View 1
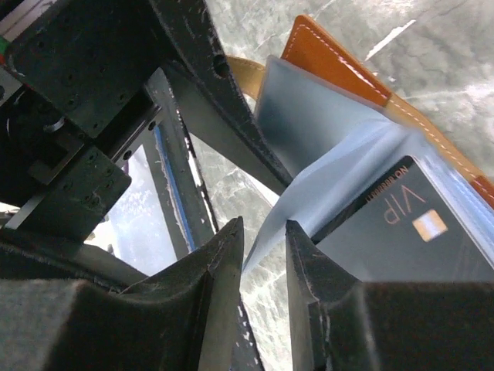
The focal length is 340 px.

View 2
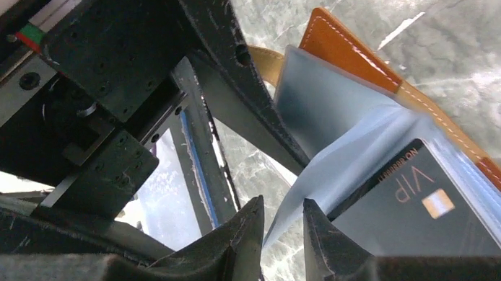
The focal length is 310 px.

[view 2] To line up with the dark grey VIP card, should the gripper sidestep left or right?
Right
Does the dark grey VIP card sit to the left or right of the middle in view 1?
Right
